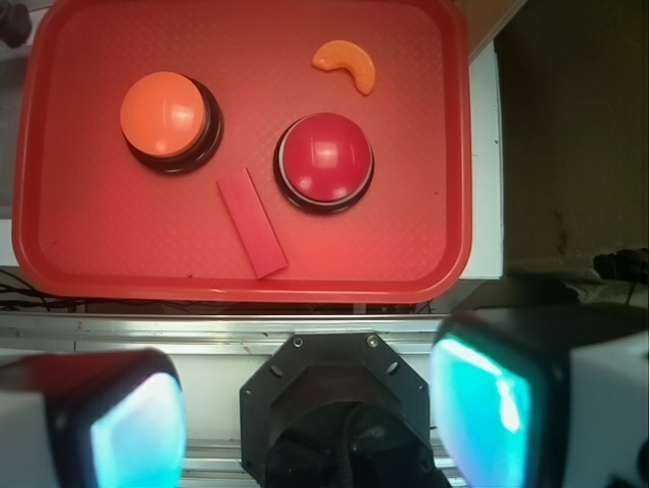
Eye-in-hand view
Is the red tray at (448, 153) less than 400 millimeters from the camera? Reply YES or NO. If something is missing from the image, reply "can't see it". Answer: YES.
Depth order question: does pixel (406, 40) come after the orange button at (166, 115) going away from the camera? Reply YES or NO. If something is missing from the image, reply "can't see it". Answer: YES.
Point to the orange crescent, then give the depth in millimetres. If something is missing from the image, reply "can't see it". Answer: (346, 61), 286 millimeters
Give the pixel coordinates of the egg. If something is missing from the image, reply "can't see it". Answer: can't see it
